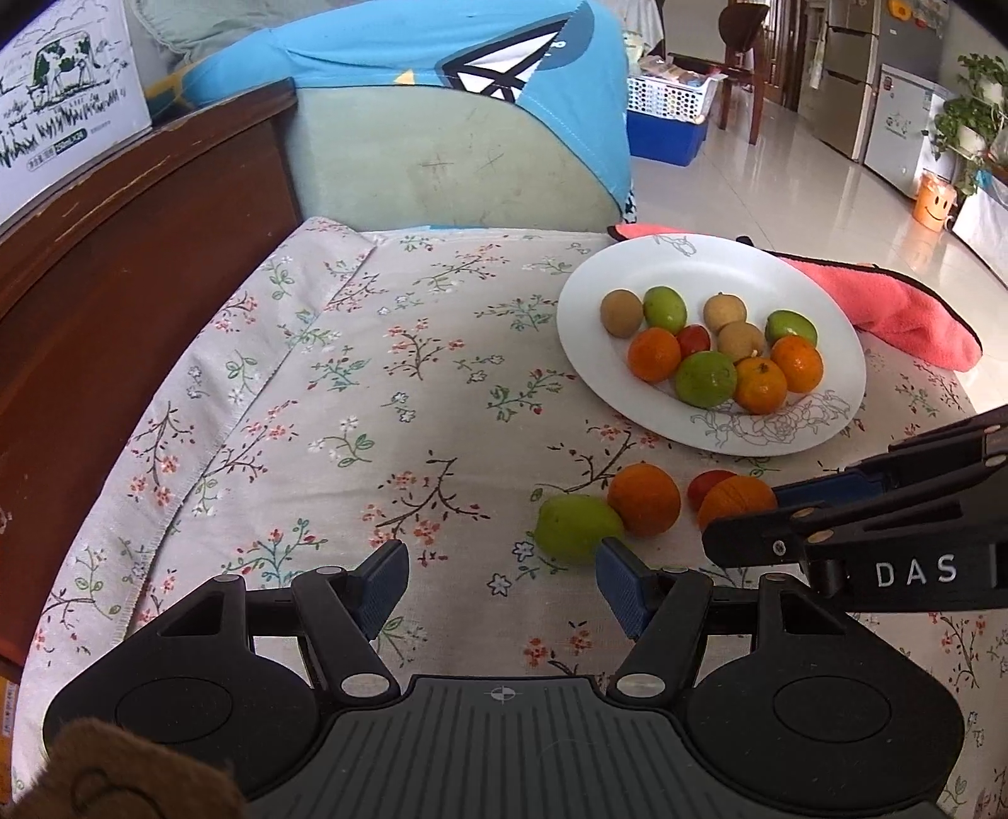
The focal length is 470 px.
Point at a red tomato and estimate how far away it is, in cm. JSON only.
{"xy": [694, 339], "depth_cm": 25.3}
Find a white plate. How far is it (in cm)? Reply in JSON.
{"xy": [694, 266], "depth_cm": 31.9}
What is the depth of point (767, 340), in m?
0.257
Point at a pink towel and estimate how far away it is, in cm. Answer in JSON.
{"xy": [887, 305], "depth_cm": 26.8}
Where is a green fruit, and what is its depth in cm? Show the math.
Location: (572, 527)
Edges: (571, 562), (587, 496)
Apparent size = √((587 - 571)² + (562 - 496)²) = 68 px
Physical size ≈ 2.8 cm
Depth = focal length × physical size / apparent size = 470 × 2.8 / 68 = 19.4 cm
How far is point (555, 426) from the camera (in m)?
0.243
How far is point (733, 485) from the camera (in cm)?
17.2
